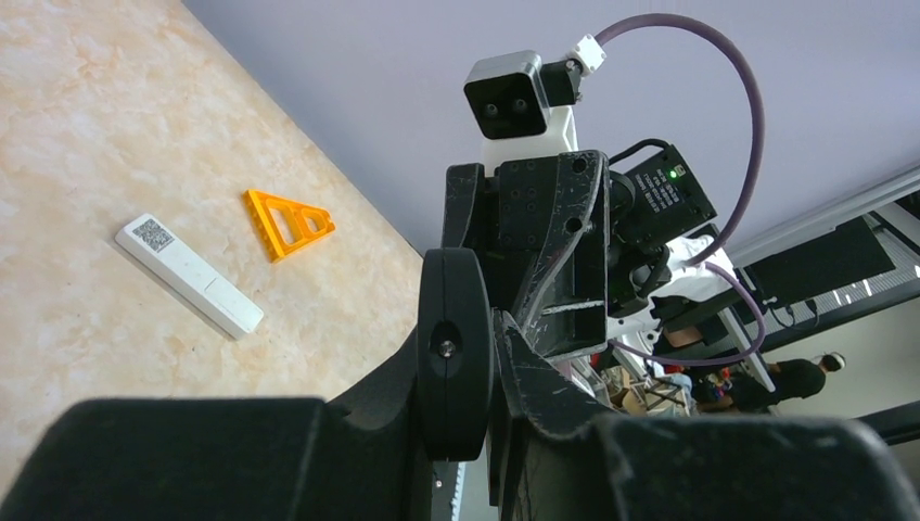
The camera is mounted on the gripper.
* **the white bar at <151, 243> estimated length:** 148 mm
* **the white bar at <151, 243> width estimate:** 39 mm
